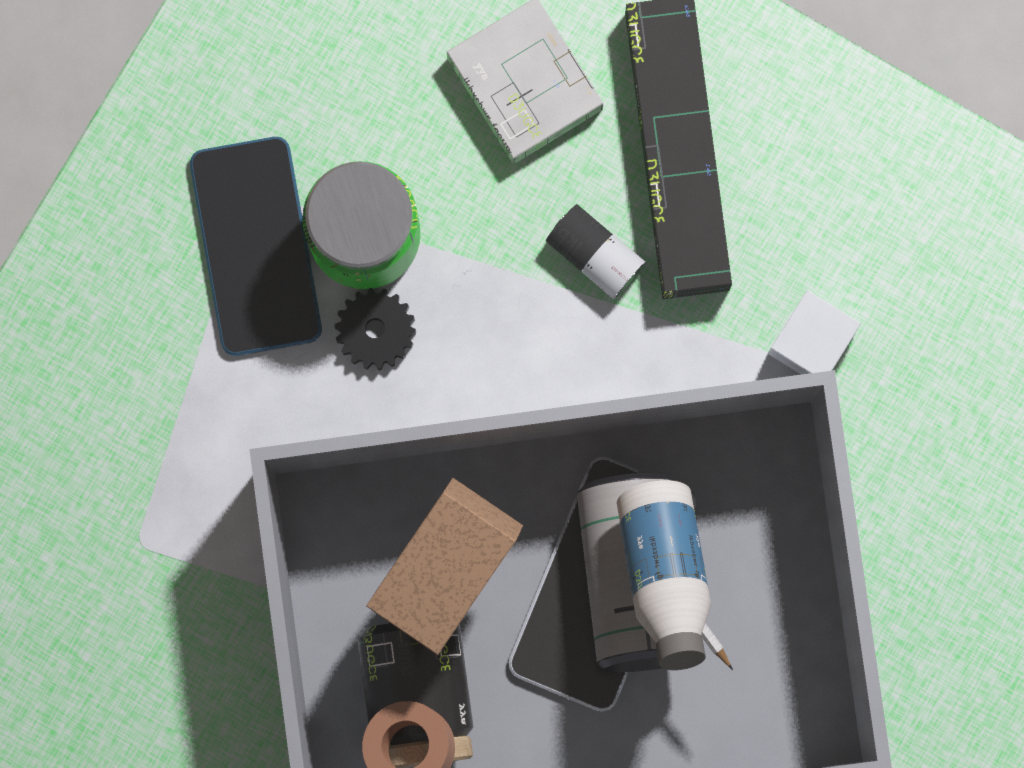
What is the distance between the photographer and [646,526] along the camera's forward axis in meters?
2.593

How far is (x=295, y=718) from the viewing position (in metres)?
2.596

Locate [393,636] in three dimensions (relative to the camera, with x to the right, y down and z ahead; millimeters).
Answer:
(-77, 165, 2651)

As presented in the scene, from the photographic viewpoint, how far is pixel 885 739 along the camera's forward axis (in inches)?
102.09

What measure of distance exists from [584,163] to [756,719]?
39.2 centimetres

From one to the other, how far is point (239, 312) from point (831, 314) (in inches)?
15.63

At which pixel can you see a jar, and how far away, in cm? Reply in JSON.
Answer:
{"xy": [361, 225], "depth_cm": 264.7}

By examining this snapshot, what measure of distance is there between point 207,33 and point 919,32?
106.8cm

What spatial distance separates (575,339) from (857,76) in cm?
26.2

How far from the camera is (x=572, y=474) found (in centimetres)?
272.8

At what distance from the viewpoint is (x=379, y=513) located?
2726 millimetres

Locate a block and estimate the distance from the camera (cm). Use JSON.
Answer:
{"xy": [814, 336], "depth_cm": 270.4}

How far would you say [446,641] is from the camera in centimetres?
257.7

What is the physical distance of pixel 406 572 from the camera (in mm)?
2574

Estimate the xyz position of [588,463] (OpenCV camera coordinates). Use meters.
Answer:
(0.051, 0.053, 2.729)

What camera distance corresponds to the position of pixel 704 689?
8.902 feet
